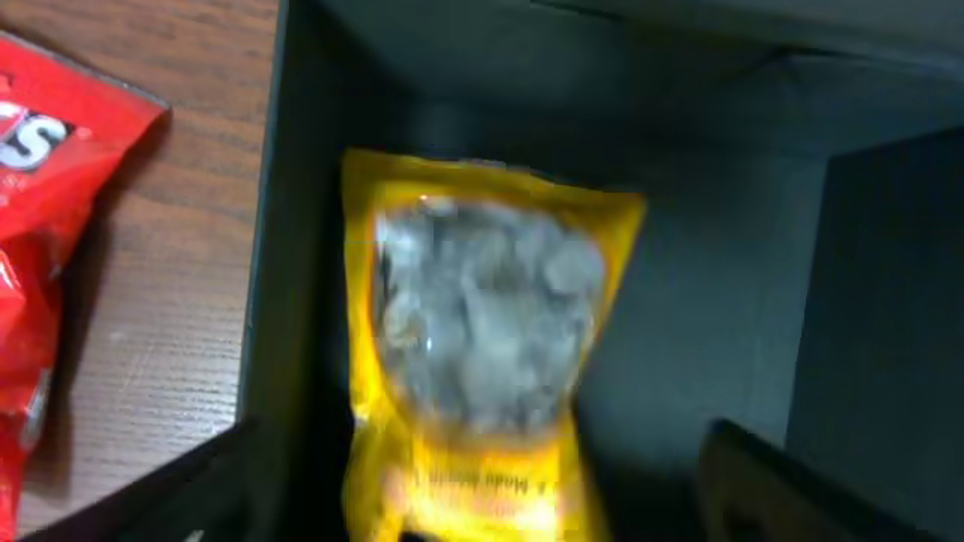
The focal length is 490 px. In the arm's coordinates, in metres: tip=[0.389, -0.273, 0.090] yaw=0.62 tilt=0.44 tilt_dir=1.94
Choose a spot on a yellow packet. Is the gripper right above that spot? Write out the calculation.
Yellow packet: pixel (482, 331)
Going straight down, the gripper lands at: (461, 375)
Gap right in the picture ≈ 0.007 m
Gap up in the picture ≈ 0.013 m
Picture right, in the arm's axes = (cos(yaw), sin(yaw)) = (cos(0.62), sin(0.62)) = (0.814, 0.581)
Picture up, in the arm's axes = (-sin(yaw), cos(yaw)) = (-0.581, 0.814)
Move = gap right * picture right + gap up * picture up = 0.007 * (0.814, 0.581) + 0.013 * (-0.581, 0.814) = (-0.002, 0.015) m
Goal = tip + move = (0.389, -0.273) + (-0.002, 0.015) = (0.387, -0.258) m
Length of the move = sqrt((-0.002)^2 + 0.015^2) = 0.015 m
Lined up (within 0.02 m)? 0.015 < 0.02, so yes
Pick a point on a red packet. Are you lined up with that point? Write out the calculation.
Red packet: pixel (44, 226)
Going straight down, the gripper lands at: (461, 375)
Gap right in the picture ≈ -0.134 m
Gap up in the picture ≈ 0.045 m
Picture right, in the arm's axes = (cos(yaw), sin(yaw)) = (cos(0.62), sin(0.62)) = (0.814, 0.581)
Picture up, in the arm's axes = (-sin(yaw), cos(yaw)) = (-0.581, 0.814)
Move = gap right * picture right + gap up * picture up = -0.134 * (0.814, 0.581) + 0.045 * (-0.581, 0.814) = (-0.135, -0.041) m
Goal = tip + move = (0.389, -0.273) + (-0.135, -0.041) = (0.254, -0.314) m
Length of the move = sqrt((-0.135)^2 + (-0.041)^2) = 0.141 m
Lined up (within 0.02 m)? 0.141 >= 0.02, so no
